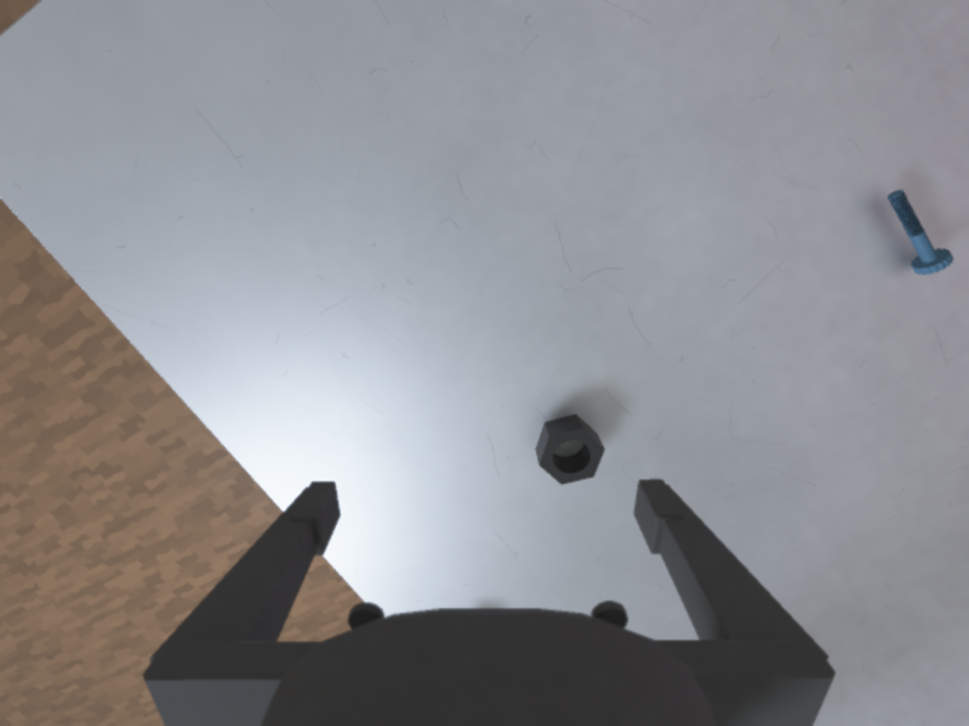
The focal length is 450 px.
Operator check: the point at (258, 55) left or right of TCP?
Left.
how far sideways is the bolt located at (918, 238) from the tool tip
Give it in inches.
Right by 8.1 in.
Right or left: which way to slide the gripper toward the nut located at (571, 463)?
Right.
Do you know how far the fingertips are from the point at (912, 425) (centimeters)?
28.4 cm.
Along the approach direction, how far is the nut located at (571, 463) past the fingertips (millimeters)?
118 mm.
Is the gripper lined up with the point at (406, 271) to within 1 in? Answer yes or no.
No.
